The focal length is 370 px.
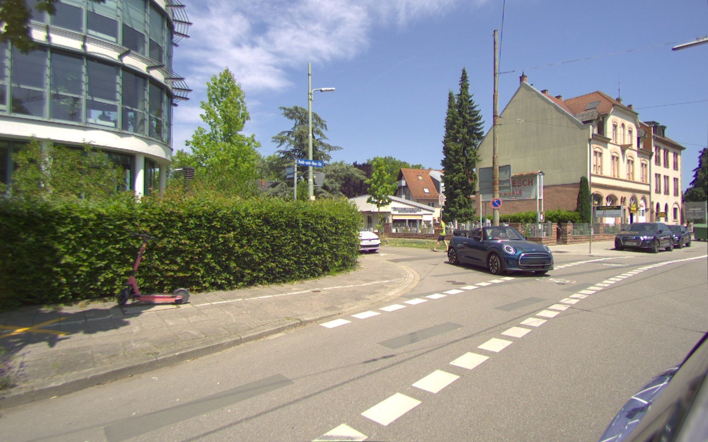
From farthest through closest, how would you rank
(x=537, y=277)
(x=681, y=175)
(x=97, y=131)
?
(x=681, y=175) > (x=97, y=131) > (x=537, y=277)

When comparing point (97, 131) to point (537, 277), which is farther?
point (97, 131)

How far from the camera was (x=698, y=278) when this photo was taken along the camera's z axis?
31.8 feet

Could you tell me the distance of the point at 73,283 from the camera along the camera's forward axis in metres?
6.27

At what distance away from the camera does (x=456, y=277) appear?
9.82 m

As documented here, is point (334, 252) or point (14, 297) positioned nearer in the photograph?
point (14, 297)

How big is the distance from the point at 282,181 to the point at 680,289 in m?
65.9

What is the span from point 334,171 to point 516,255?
67198 mm

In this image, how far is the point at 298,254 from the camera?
8903 mm

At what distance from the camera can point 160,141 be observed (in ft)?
51.7

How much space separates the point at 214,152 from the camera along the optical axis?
59.5 ft

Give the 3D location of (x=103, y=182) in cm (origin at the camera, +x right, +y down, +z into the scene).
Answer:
(-758, -102, 1127)

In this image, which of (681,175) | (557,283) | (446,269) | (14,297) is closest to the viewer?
(14,297)

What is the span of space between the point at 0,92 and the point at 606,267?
15.0m

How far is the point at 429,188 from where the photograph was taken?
67.8 m

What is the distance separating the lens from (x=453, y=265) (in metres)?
12.6

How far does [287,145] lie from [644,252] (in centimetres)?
6333

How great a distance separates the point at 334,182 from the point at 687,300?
64600mm

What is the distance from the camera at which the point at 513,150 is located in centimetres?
4005

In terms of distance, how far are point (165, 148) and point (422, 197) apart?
53.7m

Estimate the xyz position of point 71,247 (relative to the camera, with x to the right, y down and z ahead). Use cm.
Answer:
(-470, 50, 619)

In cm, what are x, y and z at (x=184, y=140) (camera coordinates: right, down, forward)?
(-814, -366, 1813)
